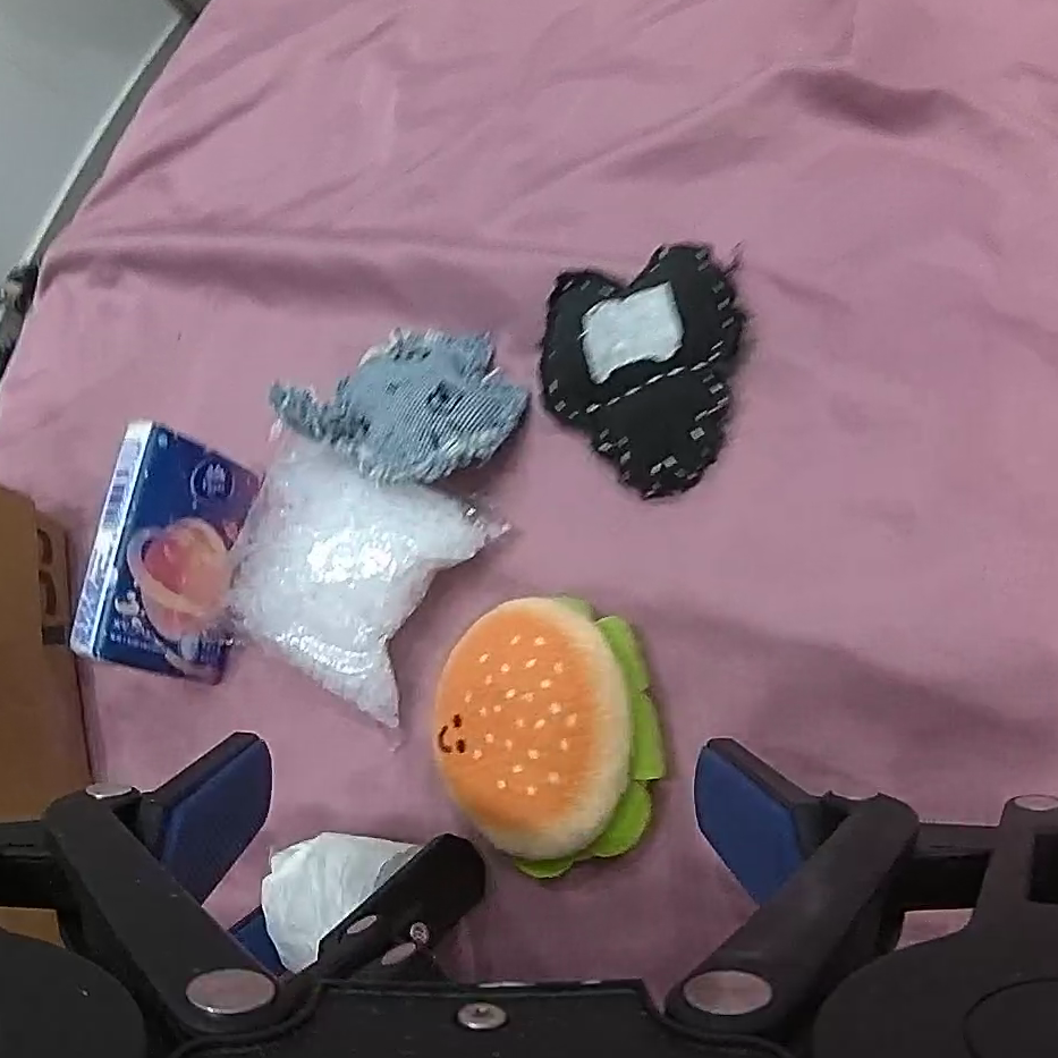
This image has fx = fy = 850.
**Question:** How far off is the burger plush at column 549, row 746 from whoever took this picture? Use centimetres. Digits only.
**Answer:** 16.8

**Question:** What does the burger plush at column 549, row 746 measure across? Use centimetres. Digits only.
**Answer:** 4.9

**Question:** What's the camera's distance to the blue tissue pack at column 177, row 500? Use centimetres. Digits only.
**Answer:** 23.4

